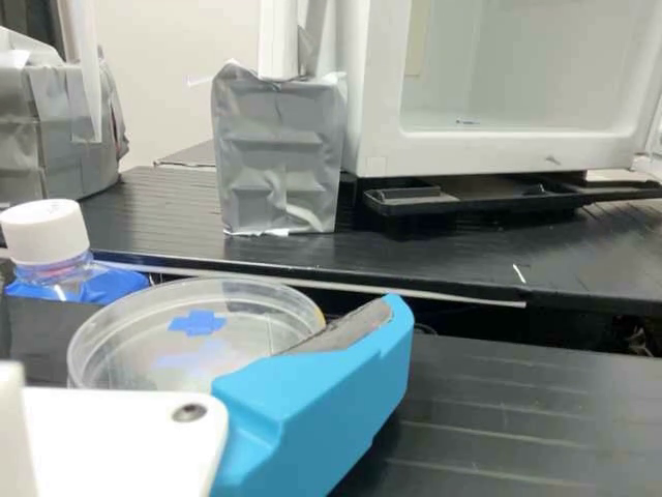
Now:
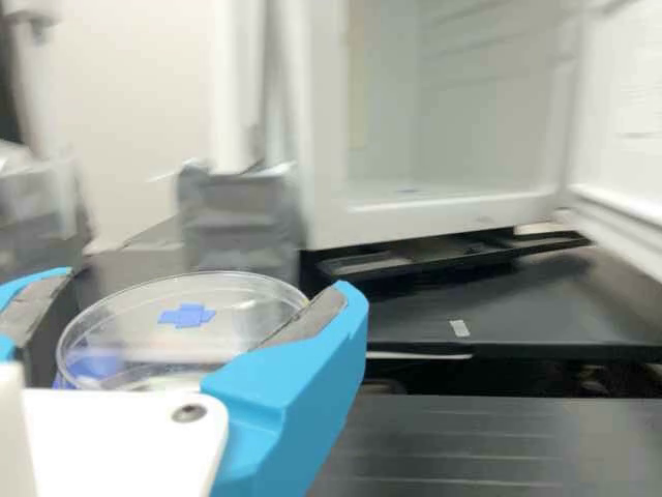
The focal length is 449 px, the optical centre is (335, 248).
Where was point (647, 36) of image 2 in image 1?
out of view
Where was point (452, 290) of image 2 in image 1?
[508, 234]
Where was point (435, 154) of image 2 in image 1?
[497, 87]
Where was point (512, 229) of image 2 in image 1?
[584, 173]
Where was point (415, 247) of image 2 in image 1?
[469, 185]
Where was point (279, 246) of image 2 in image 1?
[324, 169]
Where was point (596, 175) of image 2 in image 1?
out of view
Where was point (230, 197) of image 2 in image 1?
[273, 108]
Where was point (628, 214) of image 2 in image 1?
out of view
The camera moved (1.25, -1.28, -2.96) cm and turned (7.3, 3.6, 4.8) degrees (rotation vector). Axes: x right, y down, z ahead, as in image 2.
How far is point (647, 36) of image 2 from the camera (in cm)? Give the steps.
In image 1: out of view, so can't triangulate
Estimated depth ≈ 35.1 cm
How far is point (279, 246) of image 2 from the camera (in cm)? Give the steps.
In image 1: (324, 169)
Lens distortion: small
With the camera's turn undone = (324, 169) rotated by (-7.3, -3.6, -4.8) degrees = (292, 229)
Shift in y = 229 - 246 = -17 px
Pixels from centre = 229 - 248 = -19 px
Depth = (focal length * move down - pixels from centre * move ahead) / shift = (449 * (-1.28) - (-19) * (-2.96)) / (-17) = (-574.72 - 56.24) / (-17) = -630.96 / (-17) = 37.1 cm
